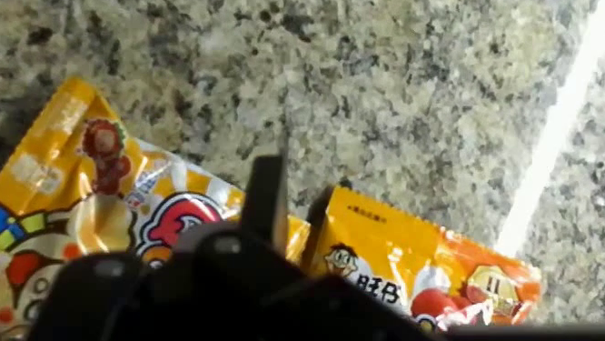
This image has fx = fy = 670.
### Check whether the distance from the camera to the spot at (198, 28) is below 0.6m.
Yep

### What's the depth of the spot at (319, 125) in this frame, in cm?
That's 26.6cm.

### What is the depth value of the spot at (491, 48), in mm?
It's 279mm away.

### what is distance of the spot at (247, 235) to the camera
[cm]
Its depth is about 12.2cm.

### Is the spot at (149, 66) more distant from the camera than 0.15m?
Yep

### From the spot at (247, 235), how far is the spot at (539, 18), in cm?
My estimate is 21.1cm.

